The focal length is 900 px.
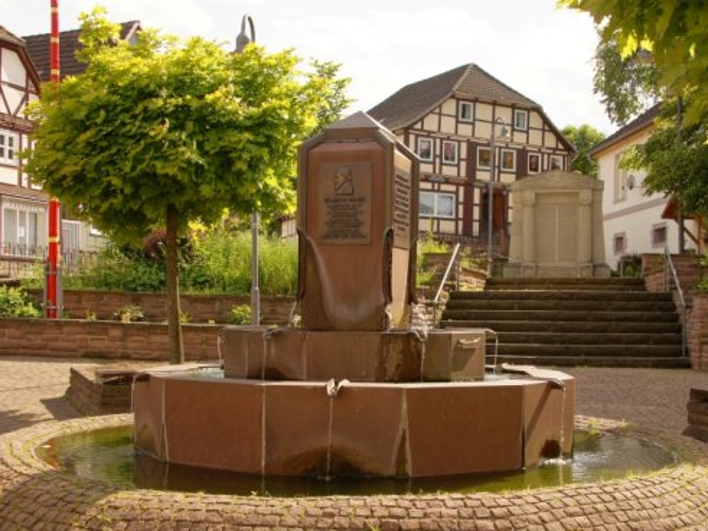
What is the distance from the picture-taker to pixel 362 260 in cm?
718

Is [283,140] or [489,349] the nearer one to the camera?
[283,140]

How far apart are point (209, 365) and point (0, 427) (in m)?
2.33

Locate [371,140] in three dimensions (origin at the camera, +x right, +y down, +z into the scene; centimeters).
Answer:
(14, -101, 724)

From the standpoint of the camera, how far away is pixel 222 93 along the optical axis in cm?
1076

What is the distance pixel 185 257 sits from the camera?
68.0 feet

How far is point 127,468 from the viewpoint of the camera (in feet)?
20.3

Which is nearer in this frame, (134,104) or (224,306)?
(134,104)

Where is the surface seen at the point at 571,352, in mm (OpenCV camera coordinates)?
(4220, 1691, 17365)

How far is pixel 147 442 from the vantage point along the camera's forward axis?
262 inches

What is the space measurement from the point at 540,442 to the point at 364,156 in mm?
2613

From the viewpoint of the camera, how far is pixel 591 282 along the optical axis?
21908 mm

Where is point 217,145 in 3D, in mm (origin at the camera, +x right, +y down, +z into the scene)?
(-1619, -1423, 10598)

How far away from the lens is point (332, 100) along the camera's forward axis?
3694cm

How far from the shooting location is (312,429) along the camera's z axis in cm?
584

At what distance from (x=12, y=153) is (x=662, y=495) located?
99.9 feet

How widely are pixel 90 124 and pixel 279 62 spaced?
2.48 m

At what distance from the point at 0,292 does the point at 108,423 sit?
1239 centimetres

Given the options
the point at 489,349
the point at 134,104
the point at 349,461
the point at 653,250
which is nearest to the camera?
the point at 349,461

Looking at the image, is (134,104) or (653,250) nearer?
(134,104)

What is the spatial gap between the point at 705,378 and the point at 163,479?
461 inches

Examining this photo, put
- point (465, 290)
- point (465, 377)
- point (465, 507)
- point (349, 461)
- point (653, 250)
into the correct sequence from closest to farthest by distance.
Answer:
point (465, 507) → point (349, 461) → point (465, 377) → point (465, 290) → point (653, 250)

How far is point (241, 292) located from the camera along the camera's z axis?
1908 centimetres
